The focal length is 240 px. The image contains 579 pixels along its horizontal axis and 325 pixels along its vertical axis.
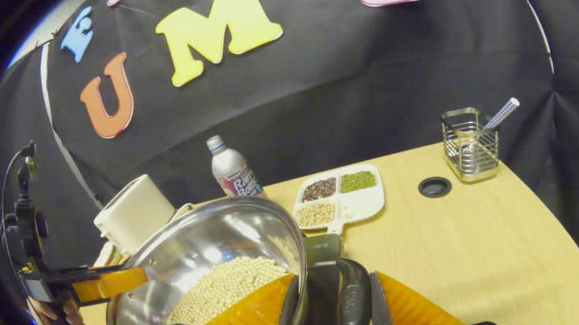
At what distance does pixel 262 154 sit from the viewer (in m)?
0.68

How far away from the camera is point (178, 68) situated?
623 mm

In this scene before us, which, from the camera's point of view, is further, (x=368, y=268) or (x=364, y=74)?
(x=364, y=74)

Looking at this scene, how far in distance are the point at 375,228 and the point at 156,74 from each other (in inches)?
30.75

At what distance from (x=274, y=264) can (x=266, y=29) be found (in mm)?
602

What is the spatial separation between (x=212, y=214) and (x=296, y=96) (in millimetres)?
425

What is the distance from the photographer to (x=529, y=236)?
5.98 inches

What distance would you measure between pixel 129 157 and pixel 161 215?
31.6 cm

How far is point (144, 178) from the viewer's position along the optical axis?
1.980 feet

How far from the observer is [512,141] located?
0.45 m

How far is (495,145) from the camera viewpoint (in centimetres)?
24.9

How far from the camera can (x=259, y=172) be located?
71.2cm

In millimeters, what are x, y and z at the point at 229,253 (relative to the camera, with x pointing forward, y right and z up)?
(251, -74, -117)

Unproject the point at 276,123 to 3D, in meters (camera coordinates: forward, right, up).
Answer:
(0.631, -0.038, 0.119)

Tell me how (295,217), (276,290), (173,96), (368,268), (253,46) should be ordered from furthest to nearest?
1. (173,96)
2. (253,46)
3. (295,217)
4. (368,268)
5. (276,290)

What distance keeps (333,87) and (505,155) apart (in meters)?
0.55

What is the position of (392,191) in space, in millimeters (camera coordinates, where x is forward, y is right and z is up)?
(355, 165, -53)

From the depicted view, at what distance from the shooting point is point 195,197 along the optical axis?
0.80 meters

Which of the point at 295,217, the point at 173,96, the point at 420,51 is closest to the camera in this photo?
the point at 295,217

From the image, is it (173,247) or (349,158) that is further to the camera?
(349,158)

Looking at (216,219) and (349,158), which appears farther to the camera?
(349,158)

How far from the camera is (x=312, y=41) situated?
0.51 meters

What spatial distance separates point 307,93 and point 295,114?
0.07 metres
